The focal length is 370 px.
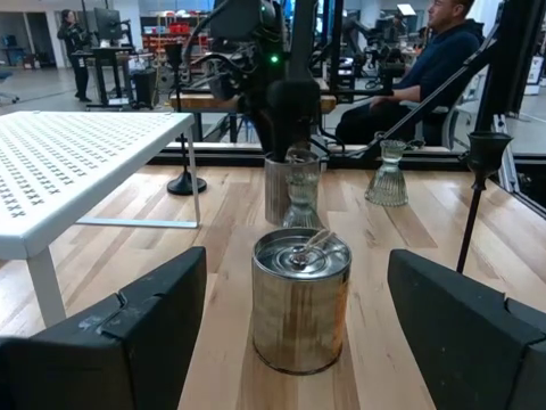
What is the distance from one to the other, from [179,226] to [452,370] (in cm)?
43.6

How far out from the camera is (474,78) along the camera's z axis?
748 millimetres

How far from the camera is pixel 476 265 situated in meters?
0.405

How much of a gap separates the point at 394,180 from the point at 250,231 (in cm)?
23.8

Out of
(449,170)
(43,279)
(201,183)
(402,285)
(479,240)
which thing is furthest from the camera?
(449,170)

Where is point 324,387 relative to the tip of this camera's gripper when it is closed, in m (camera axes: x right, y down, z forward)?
(0.029, 0.113, 0.157)

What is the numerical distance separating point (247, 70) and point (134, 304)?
444 millimetres

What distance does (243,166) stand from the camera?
717 millimetres

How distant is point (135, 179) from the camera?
639 mm

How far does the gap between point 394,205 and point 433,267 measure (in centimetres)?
47.7

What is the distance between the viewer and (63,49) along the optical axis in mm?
3852

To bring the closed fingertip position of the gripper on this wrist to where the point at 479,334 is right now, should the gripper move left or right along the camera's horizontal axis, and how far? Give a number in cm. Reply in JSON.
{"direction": "right", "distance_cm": 3.0}

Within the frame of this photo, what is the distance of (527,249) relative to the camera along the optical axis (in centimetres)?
43.3

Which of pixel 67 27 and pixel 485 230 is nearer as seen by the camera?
pixel 485 230

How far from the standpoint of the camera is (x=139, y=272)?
1.290 ft

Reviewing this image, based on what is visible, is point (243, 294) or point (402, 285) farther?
point (243, 294)

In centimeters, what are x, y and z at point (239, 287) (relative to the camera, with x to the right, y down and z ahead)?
(-3.4, 8.4, 37.2)

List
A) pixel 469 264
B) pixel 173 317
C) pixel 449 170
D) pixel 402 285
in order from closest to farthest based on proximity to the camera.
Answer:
pixel 173 317
pixel 402 285
pixel 469 264
pixel 449 170

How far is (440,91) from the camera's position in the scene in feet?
2.378

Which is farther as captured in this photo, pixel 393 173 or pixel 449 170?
pixel 449 170

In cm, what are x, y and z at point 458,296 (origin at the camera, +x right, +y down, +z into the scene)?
(3.8, 1.9, 7.5)

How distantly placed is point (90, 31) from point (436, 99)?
3700 mm

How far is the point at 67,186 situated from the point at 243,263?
0.220m

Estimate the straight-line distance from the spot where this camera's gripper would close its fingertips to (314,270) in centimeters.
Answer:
15.8

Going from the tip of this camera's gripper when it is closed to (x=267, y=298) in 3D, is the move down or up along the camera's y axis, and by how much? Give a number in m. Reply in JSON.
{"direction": "down", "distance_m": 0.050}

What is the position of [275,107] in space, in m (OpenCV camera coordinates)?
(0.003, -0.120, 0.456)

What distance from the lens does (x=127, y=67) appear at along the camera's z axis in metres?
3.407
